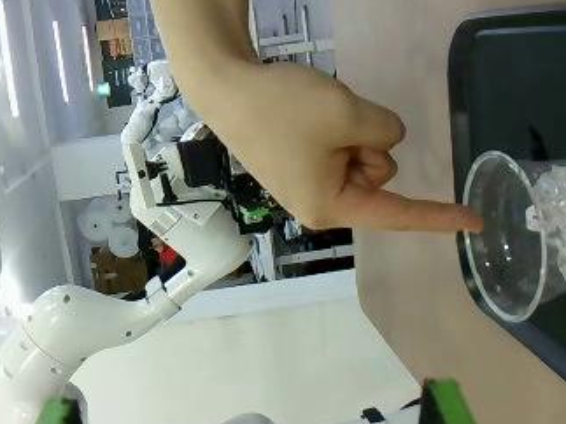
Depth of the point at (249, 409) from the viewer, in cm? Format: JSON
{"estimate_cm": 202.6}
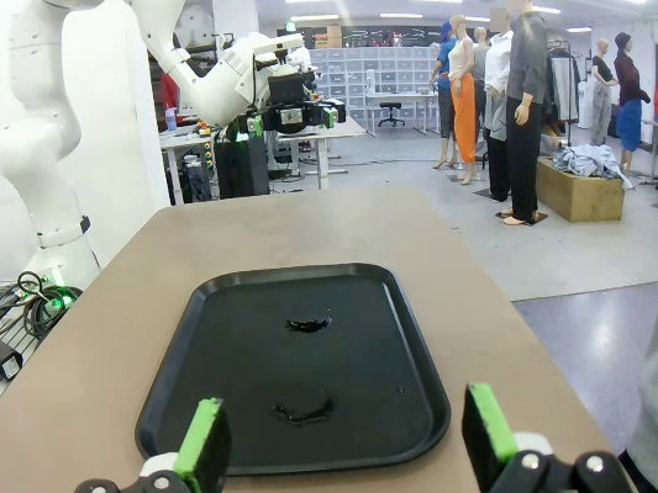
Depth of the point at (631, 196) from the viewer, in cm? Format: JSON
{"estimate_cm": 364.8}
